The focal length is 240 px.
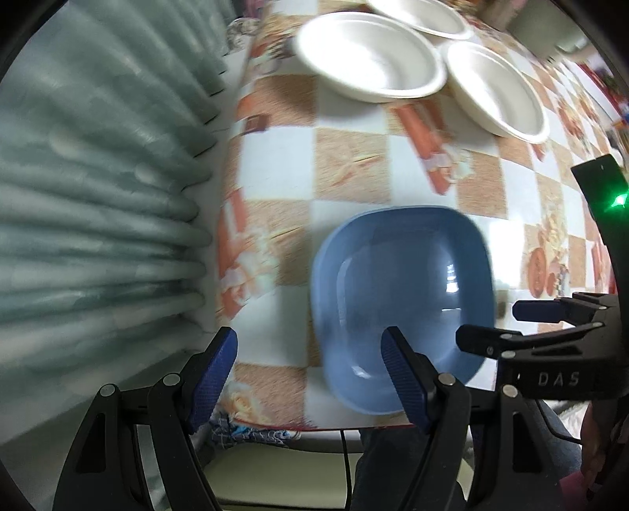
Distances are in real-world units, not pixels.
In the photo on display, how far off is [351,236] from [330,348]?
0.272ft

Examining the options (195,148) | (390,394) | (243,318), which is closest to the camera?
(390,394)

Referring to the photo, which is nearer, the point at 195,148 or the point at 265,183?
the point at 265,183

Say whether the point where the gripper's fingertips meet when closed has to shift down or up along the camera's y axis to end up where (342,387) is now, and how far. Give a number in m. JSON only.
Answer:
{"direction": "down", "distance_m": 0.054}

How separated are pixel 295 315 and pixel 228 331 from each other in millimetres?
95

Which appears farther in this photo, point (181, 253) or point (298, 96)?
point (181, 253)

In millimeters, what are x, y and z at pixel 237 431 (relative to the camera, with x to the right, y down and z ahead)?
(-264, 606, 717)

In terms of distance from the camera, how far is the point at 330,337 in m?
0.172

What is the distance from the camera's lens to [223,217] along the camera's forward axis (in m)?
0.196

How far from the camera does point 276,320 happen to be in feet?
0.630

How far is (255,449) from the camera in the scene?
0.696 m

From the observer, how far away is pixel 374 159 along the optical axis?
7.21 inches

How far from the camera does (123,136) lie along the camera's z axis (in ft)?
1.435

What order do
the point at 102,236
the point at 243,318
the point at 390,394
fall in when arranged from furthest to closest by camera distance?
1. the point at 102,236
2. the point at 243,318
3. the point at 390,394

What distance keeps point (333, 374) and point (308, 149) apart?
181 mm

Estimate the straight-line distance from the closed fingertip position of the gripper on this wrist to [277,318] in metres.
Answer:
0.067

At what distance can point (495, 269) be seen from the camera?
17.5 centimetres

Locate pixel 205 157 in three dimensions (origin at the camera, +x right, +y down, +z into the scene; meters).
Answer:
(-0.464, -0.493, 0.938)

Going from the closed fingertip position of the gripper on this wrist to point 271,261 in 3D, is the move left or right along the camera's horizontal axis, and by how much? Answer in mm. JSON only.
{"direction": "left", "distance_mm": 29}

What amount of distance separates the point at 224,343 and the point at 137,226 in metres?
0.669

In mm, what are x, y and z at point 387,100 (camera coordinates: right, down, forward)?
(70, -149, 171)

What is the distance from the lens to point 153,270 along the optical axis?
66.1 cm

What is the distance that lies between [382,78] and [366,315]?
0.743ft

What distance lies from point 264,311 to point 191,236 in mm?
796

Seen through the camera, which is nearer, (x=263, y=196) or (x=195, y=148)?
(x=263, y=196)

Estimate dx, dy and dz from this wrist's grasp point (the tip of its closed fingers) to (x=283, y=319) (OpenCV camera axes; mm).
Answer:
(-21, 7, 61)

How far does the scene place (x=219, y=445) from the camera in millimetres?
720
